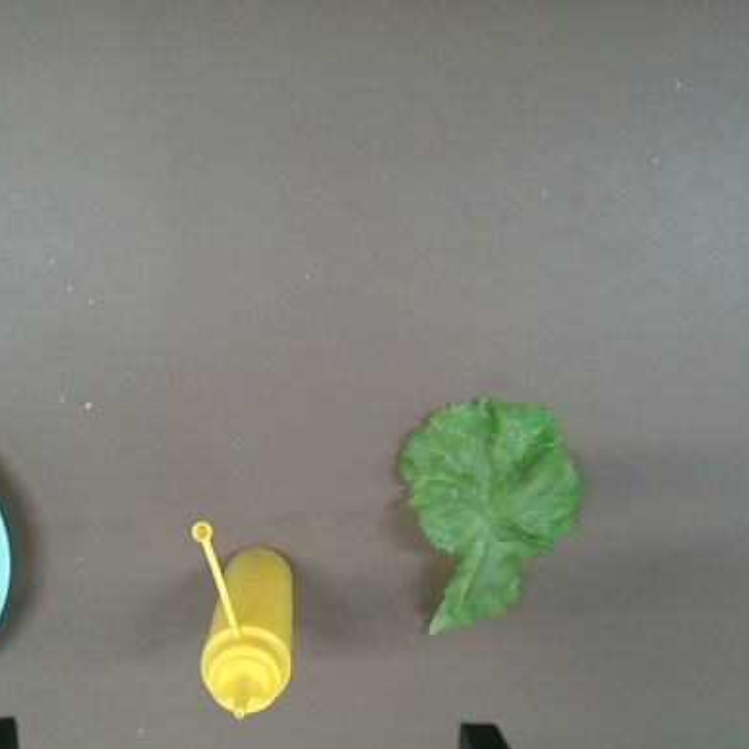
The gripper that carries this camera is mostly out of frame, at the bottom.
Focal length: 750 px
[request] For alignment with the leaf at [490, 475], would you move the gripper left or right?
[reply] right
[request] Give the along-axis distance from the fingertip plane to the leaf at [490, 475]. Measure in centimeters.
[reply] 34.0
